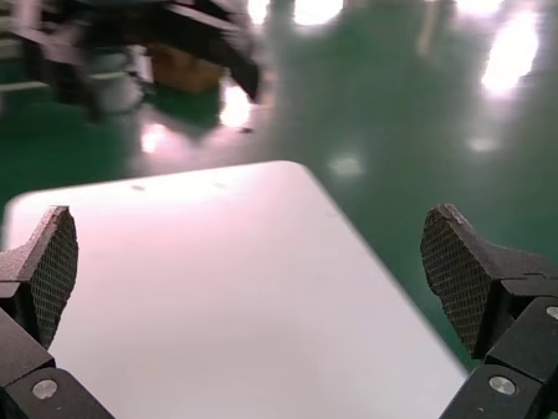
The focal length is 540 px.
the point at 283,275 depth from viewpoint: 0.749 meters
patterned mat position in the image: not in this picture
